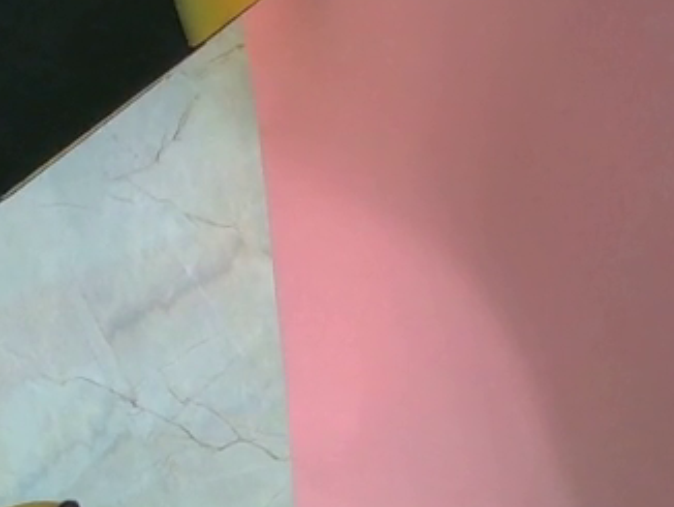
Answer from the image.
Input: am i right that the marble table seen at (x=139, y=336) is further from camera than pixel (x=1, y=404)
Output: No.
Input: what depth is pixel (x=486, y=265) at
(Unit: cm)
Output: It's 12.2cm away.
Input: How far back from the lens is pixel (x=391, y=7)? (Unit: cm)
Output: The camera is 11.9cm from pixel (x=391, y=7).
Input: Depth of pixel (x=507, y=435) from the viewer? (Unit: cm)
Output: Its depth is about 12.8cm.
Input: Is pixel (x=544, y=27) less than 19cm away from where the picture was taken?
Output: Yes.
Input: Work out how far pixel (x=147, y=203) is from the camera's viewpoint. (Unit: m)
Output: Roughly 0.177m from the viewpoint.
